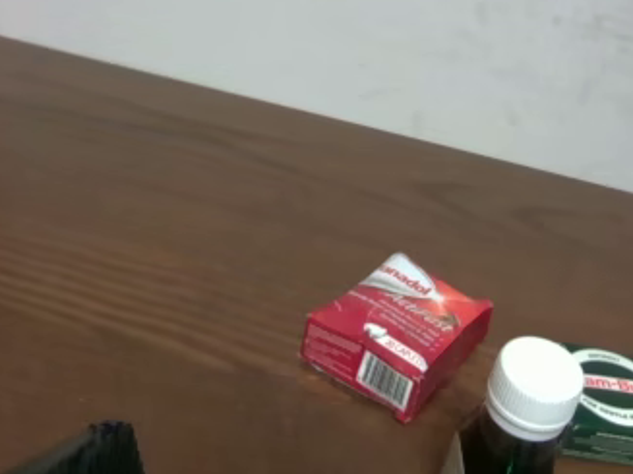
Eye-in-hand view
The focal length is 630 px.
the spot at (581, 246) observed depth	48.2 cm
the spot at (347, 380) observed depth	33.1 cm
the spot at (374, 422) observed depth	31.9 cm
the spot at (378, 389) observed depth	32.1 cm
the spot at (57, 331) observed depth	35.2 cm
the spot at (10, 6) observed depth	67.6 cm
